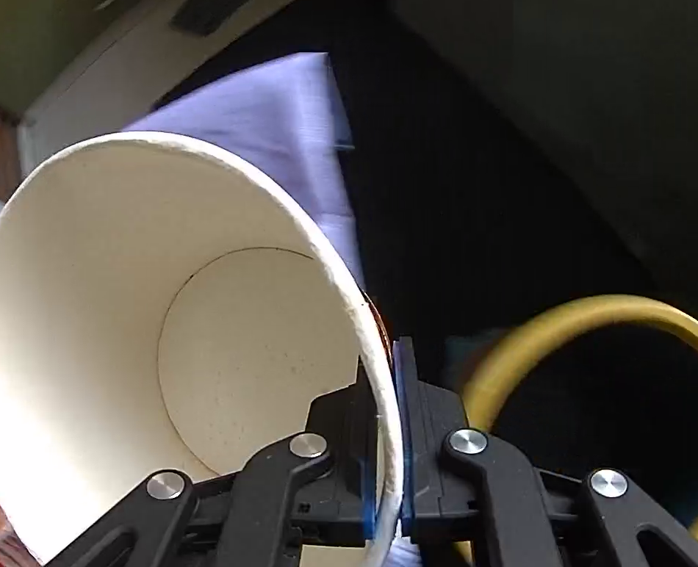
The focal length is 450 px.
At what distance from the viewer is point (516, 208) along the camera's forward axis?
91.7cm

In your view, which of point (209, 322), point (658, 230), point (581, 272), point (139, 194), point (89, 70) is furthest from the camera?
point (89, 70)

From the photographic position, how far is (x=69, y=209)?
127 millimetres

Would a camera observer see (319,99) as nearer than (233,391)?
No

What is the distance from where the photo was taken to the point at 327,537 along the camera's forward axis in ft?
0.223

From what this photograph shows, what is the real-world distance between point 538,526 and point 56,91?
2.004 metres

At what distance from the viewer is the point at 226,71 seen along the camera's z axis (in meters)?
1.246

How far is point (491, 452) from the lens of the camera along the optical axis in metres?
0.071

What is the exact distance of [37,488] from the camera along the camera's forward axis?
12.7cm

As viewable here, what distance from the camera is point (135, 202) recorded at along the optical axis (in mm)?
130

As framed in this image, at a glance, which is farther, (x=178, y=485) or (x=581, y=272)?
(x=581, y=272)

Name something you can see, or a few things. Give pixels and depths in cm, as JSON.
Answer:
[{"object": "yellow-rimmed bin", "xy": [624, 410], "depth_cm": 79.1}, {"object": "white-lined paper cup", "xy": [147, 322], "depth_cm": 17.2}]

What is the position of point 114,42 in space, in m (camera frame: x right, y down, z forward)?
(-0.947, -0.922, 1.428)

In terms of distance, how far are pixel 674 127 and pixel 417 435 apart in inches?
23.43

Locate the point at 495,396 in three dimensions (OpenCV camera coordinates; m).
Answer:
(0.098, 0.078, 0.288)

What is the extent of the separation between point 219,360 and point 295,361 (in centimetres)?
3.3

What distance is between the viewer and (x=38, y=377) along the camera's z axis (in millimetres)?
141

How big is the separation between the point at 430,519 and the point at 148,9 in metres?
1.890
